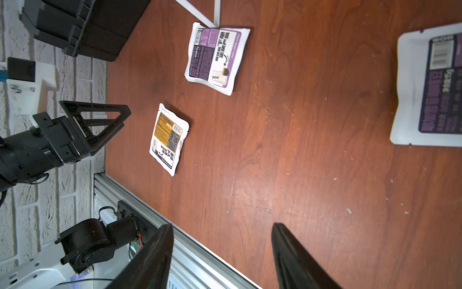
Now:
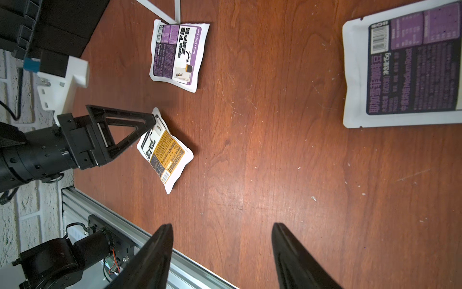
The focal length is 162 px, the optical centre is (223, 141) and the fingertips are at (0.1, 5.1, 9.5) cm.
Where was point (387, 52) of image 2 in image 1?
[449, 68]
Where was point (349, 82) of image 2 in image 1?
[401, 97]
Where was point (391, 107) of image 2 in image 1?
[449, 126]
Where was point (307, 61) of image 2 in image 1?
[353, 72]
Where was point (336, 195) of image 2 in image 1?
[374, 210]
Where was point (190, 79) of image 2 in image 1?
[226, 82]
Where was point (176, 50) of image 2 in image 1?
[214, 54]
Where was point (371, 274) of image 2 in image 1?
out of view
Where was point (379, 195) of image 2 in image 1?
[424, 216]
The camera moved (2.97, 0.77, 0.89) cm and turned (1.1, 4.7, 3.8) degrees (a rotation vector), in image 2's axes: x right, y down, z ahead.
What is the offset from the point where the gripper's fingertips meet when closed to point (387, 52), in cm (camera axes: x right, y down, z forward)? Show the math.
Same point in image 1: (449, 68)
Lens distortion: small
Corrected for the turn = (449, 68) rotated by (-1.1, -4.7, -3.8) degrees = (408, 66)
Parallax in x = 408 - 387 = 21 px
Pixels from centre = 408 - 223 = 185 px
Depth = (focal length * move right - pixels from centre * move ahead) / parallax = (162 * 2.97 - 185 * 0.89) / 21 = (481.14 - 164.65) / 21 = 316.49 / 21 = 15.1 cm
Right of the camera: about 15.4 cm
Down from the camera: about -7.8 cm
Offset = (right, down, depth) - fingertips = (15.4, -7.8, 15.1) - (0.1, 5.1, 9.5) = (15.3, -12.9, 5.6) cm
Would closing now pinch that exact spot? no
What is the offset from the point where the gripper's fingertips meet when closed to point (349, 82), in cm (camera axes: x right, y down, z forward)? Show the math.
Same point in image 1: (401, 97)
Lens distortion: small
Corrected for the turn = (401, 97) rotated by (-1.1, -4.7, -3.8) degrees = (370, 93)
Parallax in x = 370 - 349 = 21 px
Pixels from centre = 370 - 223 = 147 px
Depth = (focal length * move right - pixels from centre * move ahead) / parallax = (162 * 2.97 - 147 * 0.89) / 21 = (481.14 - 130.83) / 21 = 350.31 / 21 = 16.7 cm
Right of the camera: about 13.0 cm
Down from the camera: about -5.7 cm
Offset = (right, down, depth) - fingertips = (13.0, -5.7, 16.7) - (0.1, 5.1, 9.5) = (12.9, -10.8, 7.2) cm
Would closing now pinch that exact spot? no
